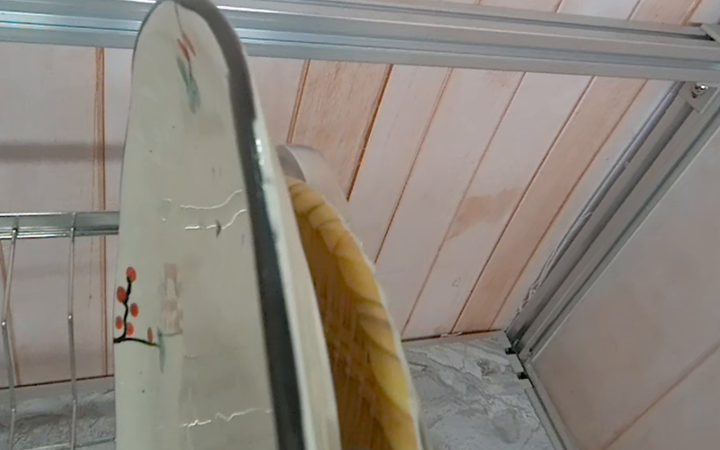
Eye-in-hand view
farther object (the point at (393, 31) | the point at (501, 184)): point at (501, 184)
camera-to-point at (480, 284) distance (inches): 27.0
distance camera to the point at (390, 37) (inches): 14.6
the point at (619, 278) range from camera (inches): 25.5
